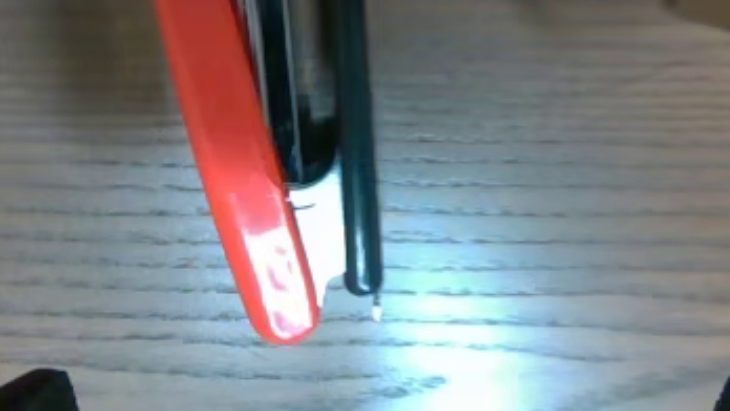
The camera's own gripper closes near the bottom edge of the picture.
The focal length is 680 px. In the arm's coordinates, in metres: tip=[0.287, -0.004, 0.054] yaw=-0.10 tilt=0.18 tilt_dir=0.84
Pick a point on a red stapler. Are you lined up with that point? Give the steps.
Red stapler: at (284, 164)
Spot straight below the gripper: (359, 260)
Gap right in the image ≈ -0.015 m
Gap up in the image ≈ 0.022 m
Image right, in the arm's axes = (cos(yaw), sin(yaw)) = (cos(-0.10), sin(-0.10)) = (0.995, -0.100)
Image up, in the arm's axes = (-sin(yaw), cos(yaw)) = (0.100, 0.995)
Move = gap right * image right + gap up * image up = -0.015 * (0.995, -0.100) + 0.022 * (0.100, 0.995) = (-0.013, 0.023) m
New position = tip + move = (0.287, -0.004) + (-0.013, 0.023) = (0.274, 0.019) m
Length of the move = sqrt((-0.013)^2 + 0.023^2) = 0.026 m
Lined up (within 0.02 m)? 0.026 >= 0.02, so no
